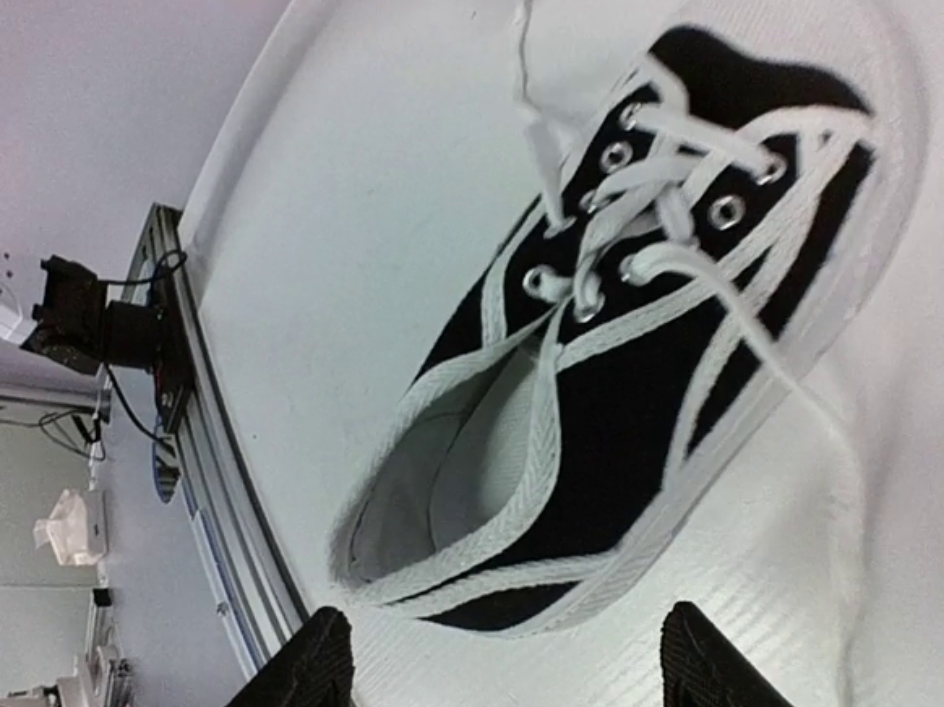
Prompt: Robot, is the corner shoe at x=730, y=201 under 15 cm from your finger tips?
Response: yes

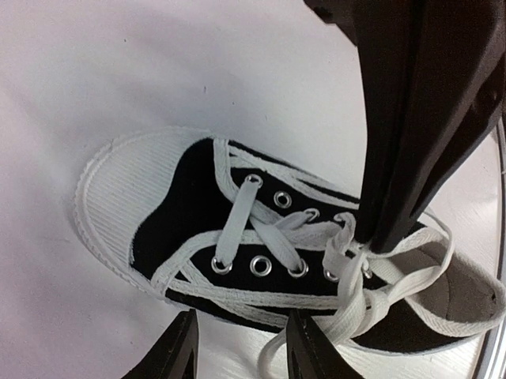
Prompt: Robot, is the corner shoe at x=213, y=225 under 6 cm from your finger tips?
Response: yes

